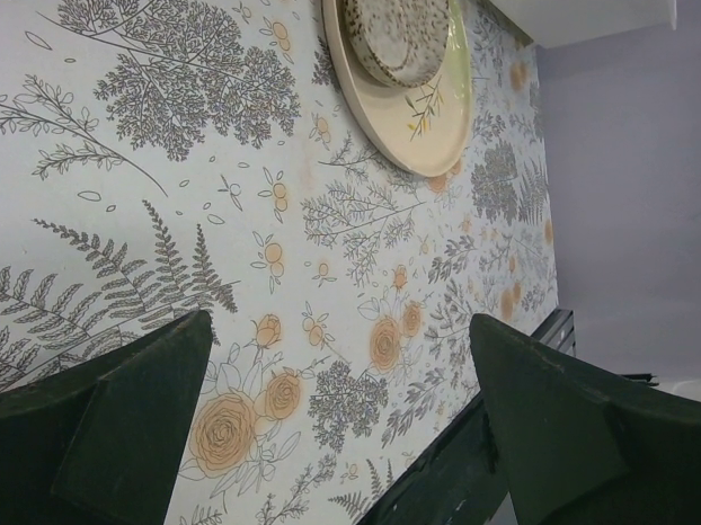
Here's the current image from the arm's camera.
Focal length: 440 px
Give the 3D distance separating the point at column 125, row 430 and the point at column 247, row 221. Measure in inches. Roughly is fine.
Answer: About 6 inches, straight-line.
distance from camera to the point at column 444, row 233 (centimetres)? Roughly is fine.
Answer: That's 42 centimetres.
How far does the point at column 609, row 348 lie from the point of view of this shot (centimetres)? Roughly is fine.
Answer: 75 centimetres from the camera.
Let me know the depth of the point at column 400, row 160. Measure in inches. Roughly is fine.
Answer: It's roughly 13 inches from the lens.
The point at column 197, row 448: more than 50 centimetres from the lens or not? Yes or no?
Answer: no
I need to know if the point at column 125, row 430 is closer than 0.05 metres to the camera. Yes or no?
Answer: no
